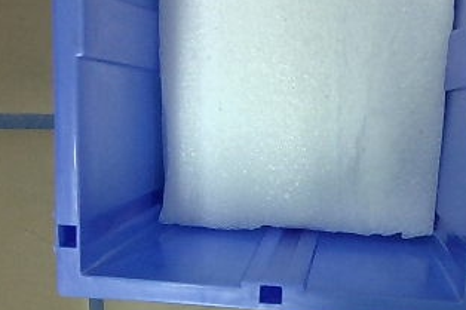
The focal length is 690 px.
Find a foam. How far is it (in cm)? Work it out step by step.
Location: (307, 9)
Edge pixels: (162, 64), (444, 68)
Span in the image = sqrt((444 - 162)^2 + (68 - 64)^2) = 282 px
Actual span ≈ 15.9 cm
Distance = focal length * actual span / span in the image = 690 * 15.9 / 282 = 38.9 cm
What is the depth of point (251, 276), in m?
0.33
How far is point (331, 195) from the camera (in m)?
0.41
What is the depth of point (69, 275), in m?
0.32
